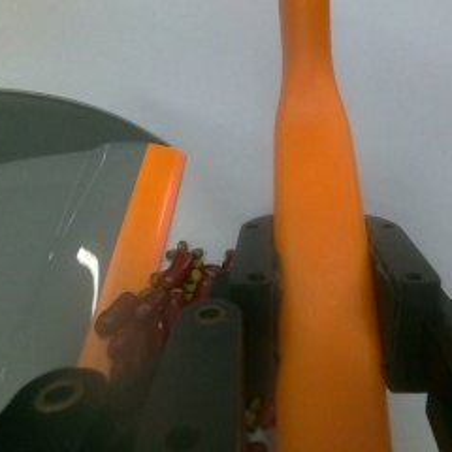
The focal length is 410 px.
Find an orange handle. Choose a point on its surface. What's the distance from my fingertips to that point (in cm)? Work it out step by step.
Where the fingertips would meet: pixel (312, 249), depth ≈ 11.2 cm
Orange handle: pixel (332, 390), depth ≈ 7.5 cm
Forward = object depth − fingertip depth = 7.5 − 11.2 = -3.7 cm
Right of the fingertips ≈ 0.1 cm
Down from the fingertips ≈ 2.4 cm
Straight-line distance = √(forward² + right² + down²) = √((-3.7)² + 0.1² + 2.4²) = 4.4 cm
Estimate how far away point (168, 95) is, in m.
0.21
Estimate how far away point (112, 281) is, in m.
0.15
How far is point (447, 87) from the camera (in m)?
0.23
